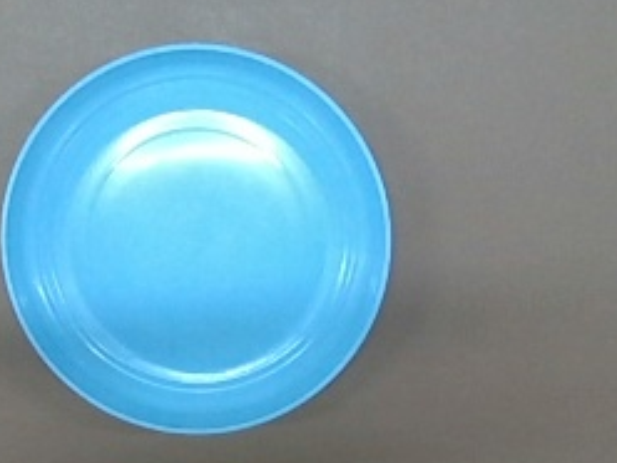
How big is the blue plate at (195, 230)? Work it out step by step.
Real size ≈ 19.6 cm
Edge pixels: (3, 238), (389, 238)
Size in pixels = 389 - 3 = 386 px
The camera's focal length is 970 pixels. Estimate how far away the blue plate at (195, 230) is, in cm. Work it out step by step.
Distance = focal length * real size / size in pixels = 970 * 19.6 / 386 = 49.3 cm
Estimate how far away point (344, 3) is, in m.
0.490
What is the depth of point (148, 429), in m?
0.534
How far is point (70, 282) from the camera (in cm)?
50.7
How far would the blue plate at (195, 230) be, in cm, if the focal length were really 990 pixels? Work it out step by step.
Distance = focal length * real size / size in pixels = 990 * 19.6 / 386 = 50.3 cm
